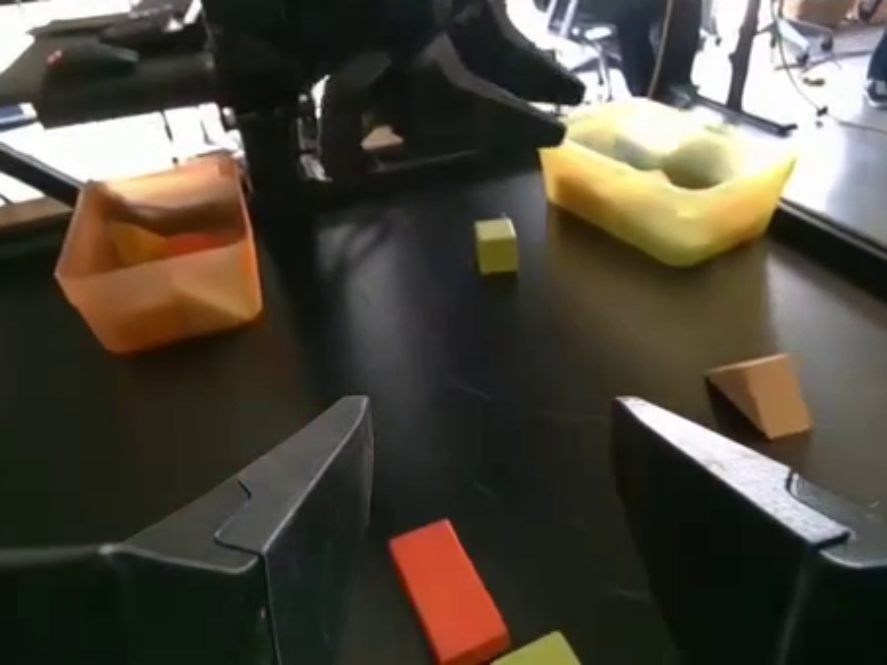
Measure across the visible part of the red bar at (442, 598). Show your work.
Actual size ≈ 2.9 cm
Edges: (415, 611), (480, 581)
Apparent size = √((480 − 415)² + (611 − 581)²) = 72 px
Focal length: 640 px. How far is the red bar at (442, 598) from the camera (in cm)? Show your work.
Distance = focal length × actual size ÷ apparent size = 640 × 2.9 ÷ 72 = 25.8 cm
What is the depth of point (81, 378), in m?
0.428
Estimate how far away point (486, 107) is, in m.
0.284
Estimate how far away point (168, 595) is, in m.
0.043
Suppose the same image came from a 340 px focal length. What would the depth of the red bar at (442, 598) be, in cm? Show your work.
Distance = focal length × actual size ÷ apparent size = 340 × 2.9 ÷ 72 = 13.7 cm
